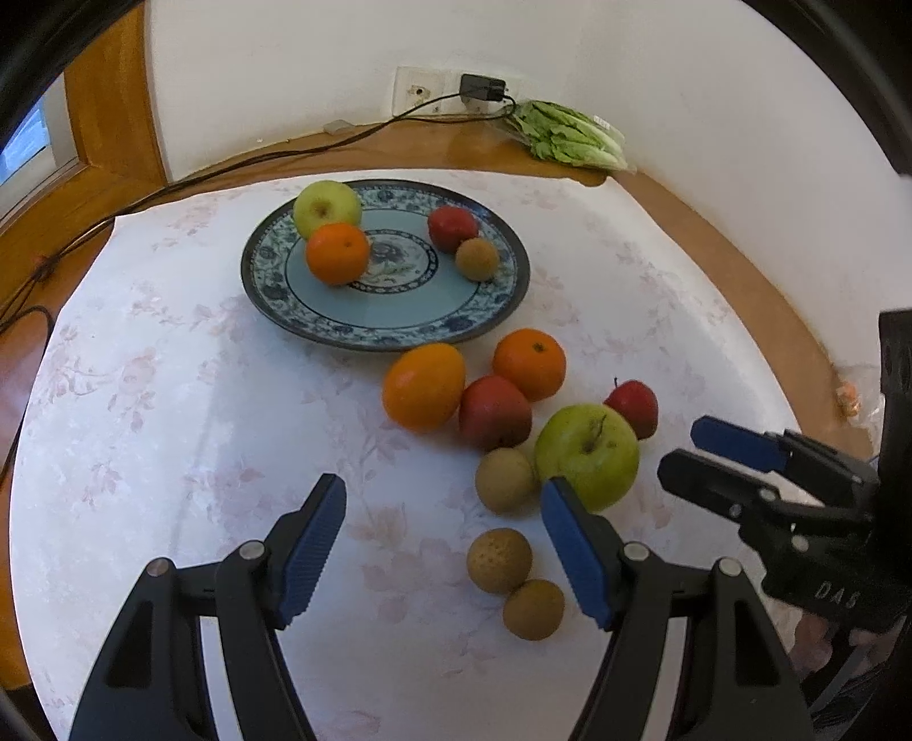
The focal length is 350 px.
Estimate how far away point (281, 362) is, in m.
0.16
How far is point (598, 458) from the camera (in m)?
0.11
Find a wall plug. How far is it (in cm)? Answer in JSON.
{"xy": [482, 89], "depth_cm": 38.3}
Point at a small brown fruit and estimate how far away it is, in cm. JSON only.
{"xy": [477, 260], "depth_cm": 19.0}
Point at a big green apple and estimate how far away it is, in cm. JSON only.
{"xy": [587, 456], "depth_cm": 11.5}
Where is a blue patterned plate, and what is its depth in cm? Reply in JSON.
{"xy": [320, 320], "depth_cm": 16.9}
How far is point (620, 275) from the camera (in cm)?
24.9
